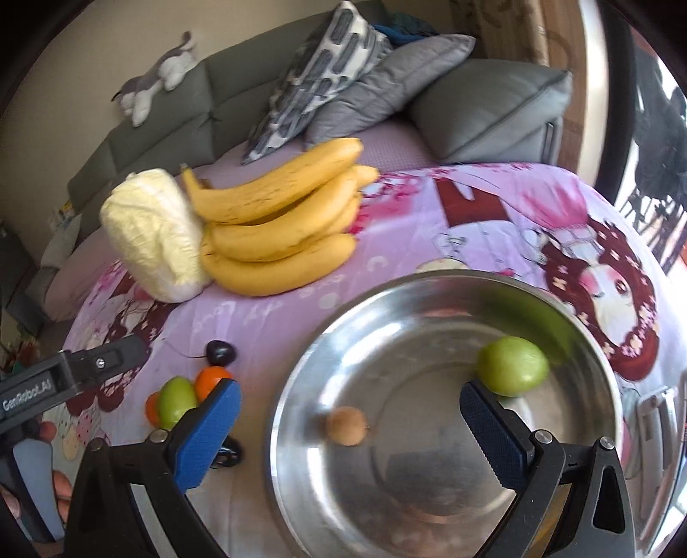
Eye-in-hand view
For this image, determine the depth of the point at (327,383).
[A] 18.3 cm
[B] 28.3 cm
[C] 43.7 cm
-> A
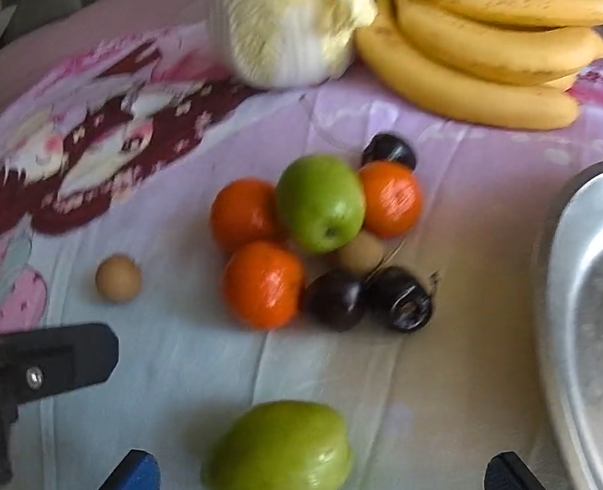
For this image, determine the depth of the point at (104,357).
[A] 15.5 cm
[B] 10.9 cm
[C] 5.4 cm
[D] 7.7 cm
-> B
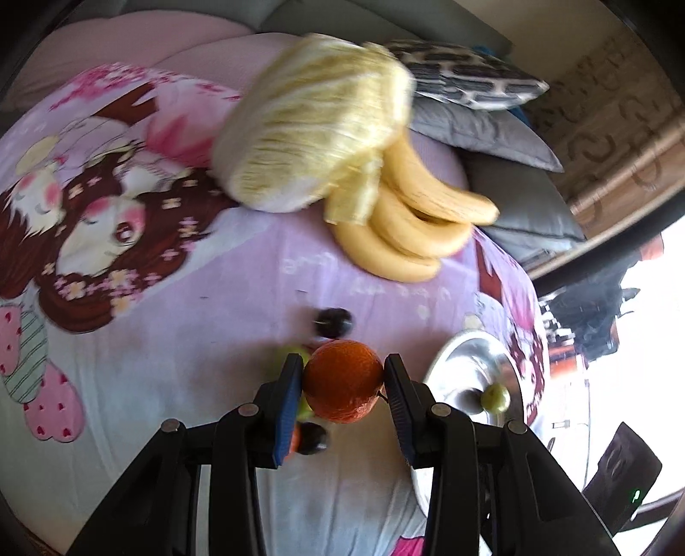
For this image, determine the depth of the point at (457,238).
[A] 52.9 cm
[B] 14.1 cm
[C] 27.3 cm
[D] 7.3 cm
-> C
